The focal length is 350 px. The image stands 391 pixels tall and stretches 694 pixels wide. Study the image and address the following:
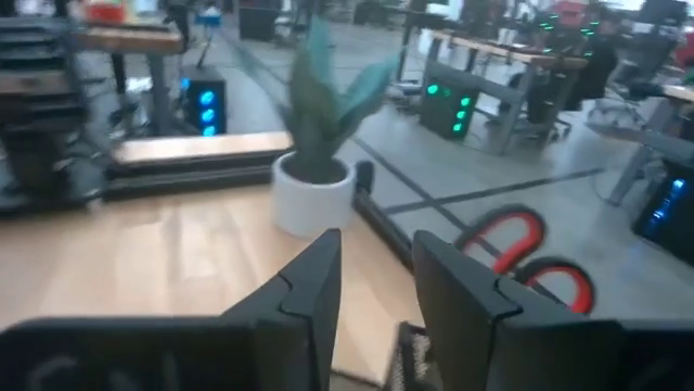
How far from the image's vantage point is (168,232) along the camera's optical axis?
39.7 centimetres

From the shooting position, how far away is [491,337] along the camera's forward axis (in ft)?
0.203

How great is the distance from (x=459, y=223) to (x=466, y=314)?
6.927ft

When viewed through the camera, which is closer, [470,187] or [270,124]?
[470,187]

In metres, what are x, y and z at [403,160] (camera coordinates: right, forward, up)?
(0.460, 2.778, 0.268)

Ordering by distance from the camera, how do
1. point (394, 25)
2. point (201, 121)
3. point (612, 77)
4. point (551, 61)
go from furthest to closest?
point (394, 25) → point (612, 77) → point (551, 61) → point (201, 121)

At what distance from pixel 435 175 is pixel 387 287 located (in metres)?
2.338

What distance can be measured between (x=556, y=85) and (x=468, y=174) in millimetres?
1287

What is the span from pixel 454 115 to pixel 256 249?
3110 millimetres

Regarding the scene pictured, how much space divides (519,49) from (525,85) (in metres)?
0.373

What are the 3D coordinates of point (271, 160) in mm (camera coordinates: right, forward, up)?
(-116, 552, 53)

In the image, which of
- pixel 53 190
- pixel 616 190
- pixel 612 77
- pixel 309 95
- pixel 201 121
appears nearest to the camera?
pixel 309 95

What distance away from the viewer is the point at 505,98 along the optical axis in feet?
9.708

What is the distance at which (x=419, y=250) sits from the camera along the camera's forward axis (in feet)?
0.338

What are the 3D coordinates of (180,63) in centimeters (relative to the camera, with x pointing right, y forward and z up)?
(-119.3, 252.9, 94.4)

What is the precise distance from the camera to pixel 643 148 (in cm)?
247.6

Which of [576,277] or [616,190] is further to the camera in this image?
[616,190]

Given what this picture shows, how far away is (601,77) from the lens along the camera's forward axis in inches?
123.34

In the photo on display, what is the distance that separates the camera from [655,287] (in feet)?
5.818

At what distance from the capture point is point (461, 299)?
0.243 ft

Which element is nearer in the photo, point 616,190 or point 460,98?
point 616,190

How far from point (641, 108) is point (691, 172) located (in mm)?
1772

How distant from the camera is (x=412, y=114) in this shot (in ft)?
12.412
